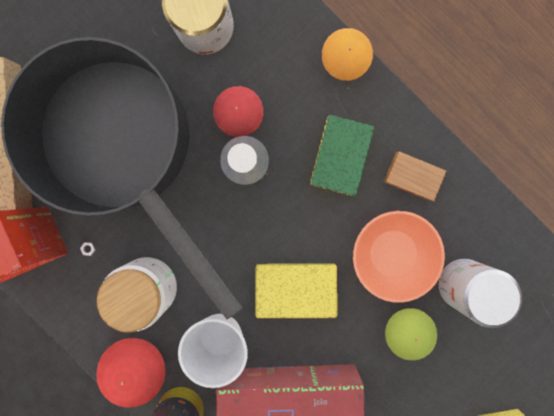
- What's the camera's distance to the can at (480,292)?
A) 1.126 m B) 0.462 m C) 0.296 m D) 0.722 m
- D
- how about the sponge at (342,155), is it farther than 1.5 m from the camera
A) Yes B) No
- B
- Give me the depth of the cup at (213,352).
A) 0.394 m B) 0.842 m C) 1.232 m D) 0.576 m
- B
